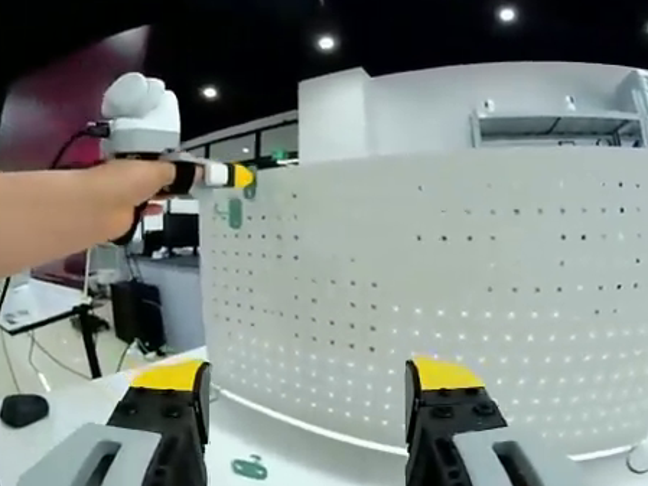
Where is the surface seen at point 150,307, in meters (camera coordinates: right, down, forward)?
(-1.406, 0.558, 2.176)

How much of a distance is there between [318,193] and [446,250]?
0.531 ft

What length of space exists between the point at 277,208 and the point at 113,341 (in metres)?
2.79

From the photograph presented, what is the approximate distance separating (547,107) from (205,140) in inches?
188.47

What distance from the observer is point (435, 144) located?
2.52 metres

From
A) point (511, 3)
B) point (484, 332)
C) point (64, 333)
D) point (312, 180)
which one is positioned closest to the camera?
point (484, 332)

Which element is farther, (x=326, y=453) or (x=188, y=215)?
(x=188, y=215)

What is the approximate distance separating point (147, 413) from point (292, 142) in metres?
3.99

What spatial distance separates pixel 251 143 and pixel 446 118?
272.7 centimetres

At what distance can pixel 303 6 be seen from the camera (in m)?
2.09

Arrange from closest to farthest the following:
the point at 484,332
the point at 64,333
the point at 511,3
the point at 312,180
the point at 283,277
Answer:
the point at 484,332
the point at 312,180
the point at 283,277
the point at 511,3
the point at 64,333

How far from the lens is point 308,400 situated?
0.39 metres

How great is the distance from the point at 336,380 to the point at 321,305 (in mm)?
102

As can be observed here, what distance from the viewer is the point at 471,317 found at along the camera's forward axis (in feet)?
0.93

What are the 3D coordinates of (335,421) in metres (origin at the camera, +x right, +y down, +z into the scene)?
(0.019, 0.246, 0.366)

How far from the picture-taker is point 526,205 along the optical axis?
9.83 inches

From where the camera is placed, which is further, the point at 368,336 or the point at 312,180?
the point at 312,180

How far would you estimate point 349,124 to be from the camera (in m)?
2.61

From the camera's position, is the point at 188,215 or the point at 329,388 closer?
the point at 329,388

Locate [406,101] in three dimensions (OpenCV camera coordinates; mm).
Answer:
(806, -1338, 2623)

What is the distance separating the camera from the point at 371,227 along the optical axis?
330 mm

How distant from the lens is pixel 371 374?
339mm

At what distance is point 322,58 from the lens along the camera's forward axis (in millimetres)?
2887
